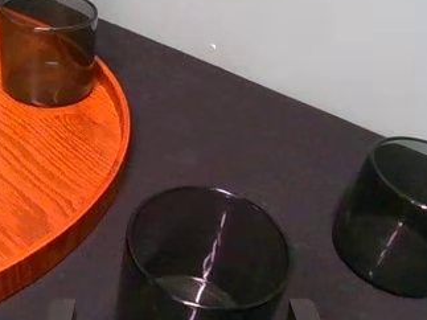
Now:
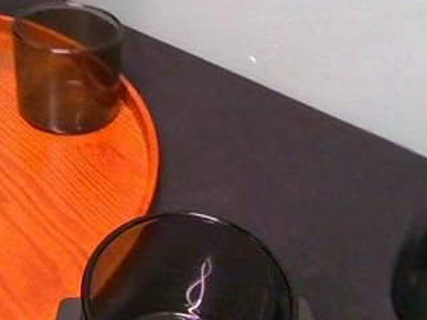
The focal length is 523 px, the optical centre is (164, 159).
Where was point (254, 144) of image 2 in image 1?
[215, 117]
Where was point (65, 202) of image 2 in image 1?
[48, 161]
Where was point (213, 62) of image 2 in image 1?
[178, 50]
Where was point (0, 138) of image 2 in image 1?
out of view
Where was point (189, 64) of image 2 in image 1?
[156, 50]
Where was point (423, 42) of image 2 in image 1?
[360, 27]
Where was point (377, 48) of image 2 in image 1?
[321, 33]
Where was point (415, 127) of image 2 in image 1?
[356, 103]
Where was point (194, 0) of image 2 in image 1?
out of view
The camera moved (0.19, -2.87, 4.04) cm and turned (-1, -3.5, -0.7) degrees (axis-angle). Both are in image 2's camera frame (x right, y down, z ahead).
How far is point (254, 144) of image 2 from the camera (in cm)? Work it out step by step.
In image 1: (215, 117)
Lens distortion: small
Without the rotation = (215, 117) rotated by (1, 3.5, 0.7) degrees = (248, 108)
Disparity in y = 108 - 144 = -36 px
Pixels from centre = 108 - 159 = -51 px
Depth = (focal length * move down - pixels from centre * move ahead) / disparity = (523 * (-2.87) - (-51) * 4.04) / (-36) = (-1501.01 - (-206.04)) / (-36) = -1294.97 / (-36) = 36.0 cm
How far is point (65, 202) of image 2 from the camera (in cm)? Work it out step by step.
In image 1: (48, 161)
Lens distortion: small
Without the rotation = (48, 161) rotated by (1, 3.5, 0.7) degrees = (81, 151)
Disparity in y = 151 - 202 = -51 px
Pixels from centre = 151 - 159 = -8 px
Depth = (focal length * move down - pixels from centre * move ahead) / disparity = (523 * (-2.87) - (-8) * 4.04) / (-51) = (-1501.01 - (-32.32)) / (-51) = -1468.69 / (-51) = 28.8 cm
